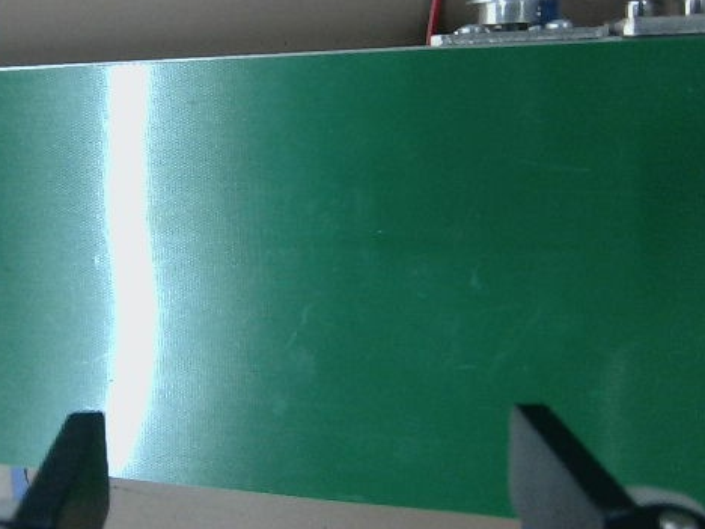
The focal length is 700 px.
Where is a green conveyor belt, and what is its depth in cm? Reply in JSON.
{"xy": [306, 267], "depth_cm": 23.1}
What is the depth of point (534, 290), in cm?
21.4
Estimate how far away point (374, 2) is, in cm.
27.7
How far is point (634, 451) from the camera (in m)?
0.212
